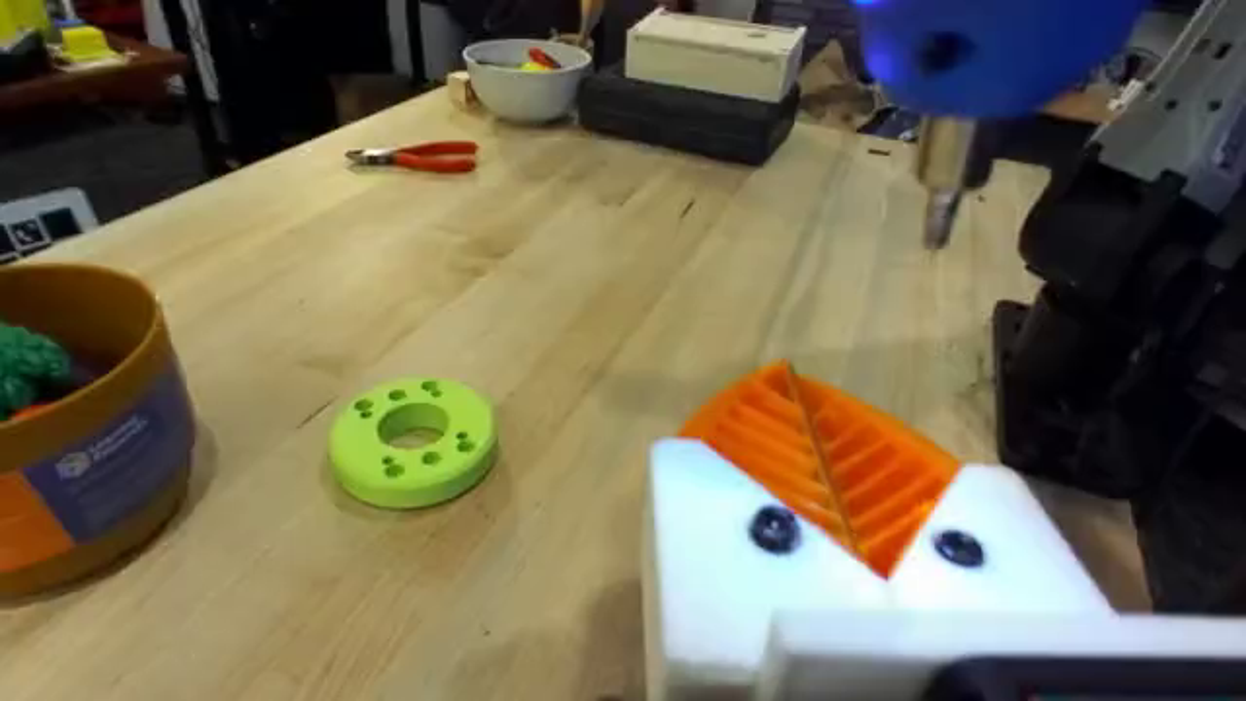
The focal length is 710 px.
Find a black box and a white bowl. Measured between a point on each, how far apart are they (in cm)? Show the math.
Black box: at (686, 113), depth ≈ 79.0 cm
White bowl: at (526, 78), depth ≈ 79.4 cm
Gap in the image plane ≈ 18.3 cm
Depth gap = 79.4 - 79.0 = 0.4 cm
Straight-line distance = √(gap in the image plane² + depth gap²) = √(18.3² + 0.4²) = 18.3 cm
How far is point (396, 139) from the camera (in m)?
0.797
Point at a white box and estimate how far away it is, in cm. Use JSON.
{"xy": [719, 51], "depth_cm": 77.4}
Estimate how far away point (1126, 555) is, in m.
0.368
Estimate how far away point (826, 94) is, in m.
1.550
